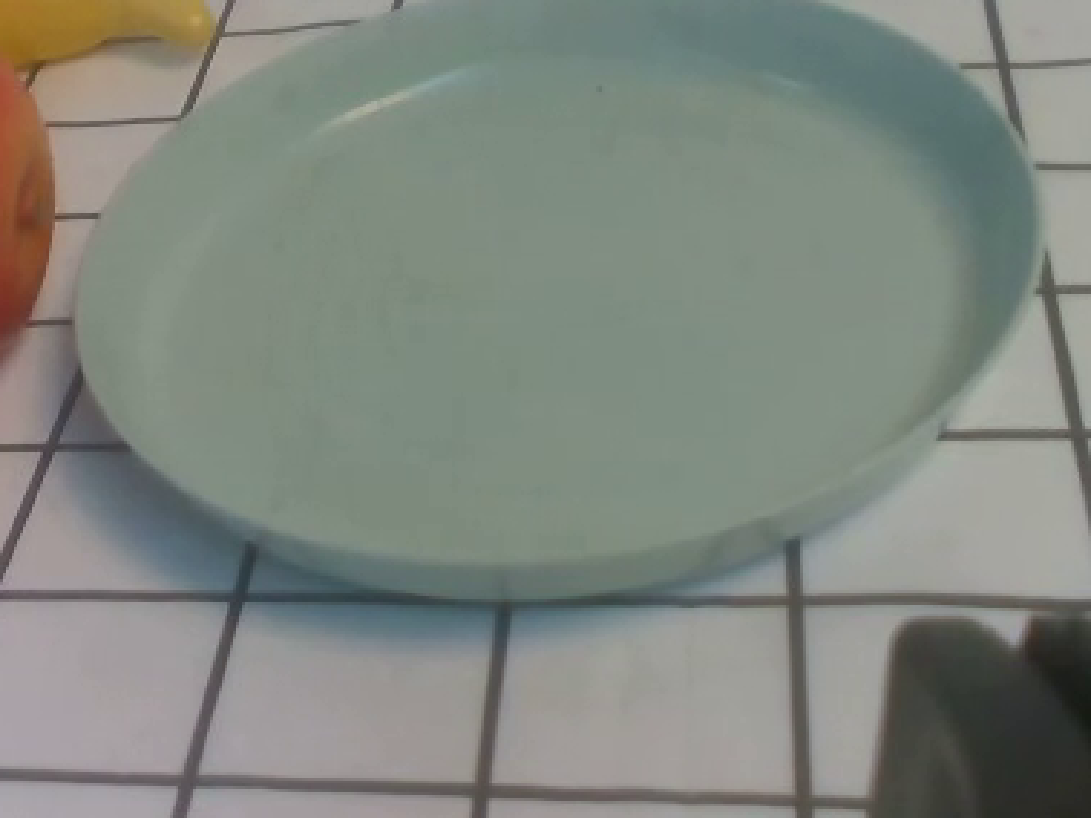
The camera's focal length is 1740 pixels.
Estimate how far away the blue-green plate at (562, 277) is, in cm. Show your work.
Physical span ≈ 18.8 cm
Edge pixels: (79, 340), (1041, 239)
Apparent span = √((1041 - 79)² + (340 - 239)²) = 967 px
Distance from the camera = focal length · physical span / apparent span = 1740 · 18.8 / 967 = 33.8 cm
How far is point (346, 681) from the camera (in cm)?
30.0
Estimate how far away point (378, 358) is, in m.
0.358
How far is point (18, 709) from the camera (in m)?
0.310
